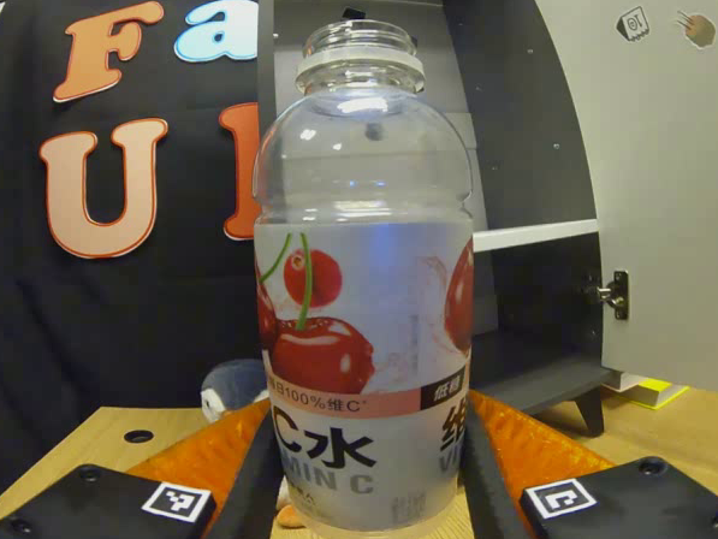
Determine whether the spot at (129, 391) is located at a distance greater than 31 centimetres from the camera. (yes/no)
Yes.
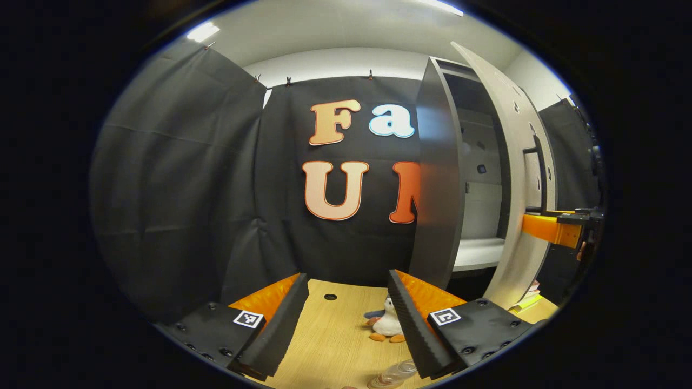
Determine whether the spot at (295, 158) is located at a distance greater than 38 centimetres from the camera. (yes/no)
Yes.
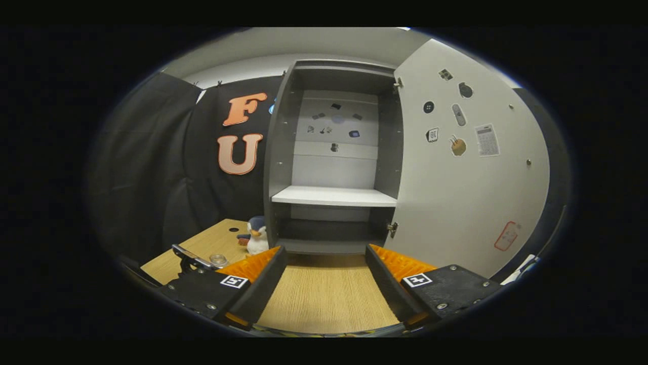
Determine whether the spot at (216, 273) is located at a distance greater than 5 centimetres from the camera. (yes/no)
Yes.
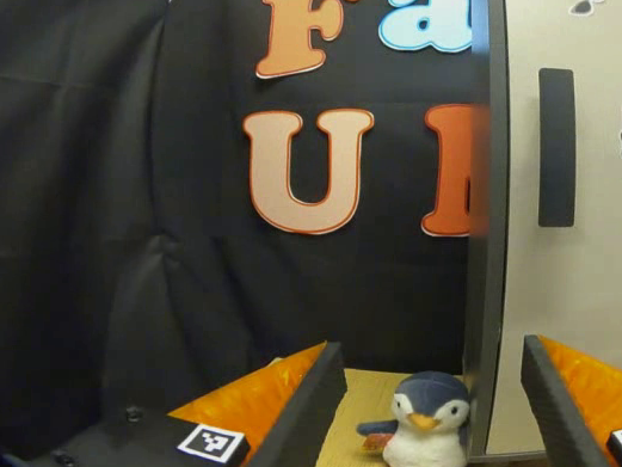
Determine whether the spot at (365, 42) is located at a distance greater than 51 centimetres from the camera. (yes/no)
Yes.
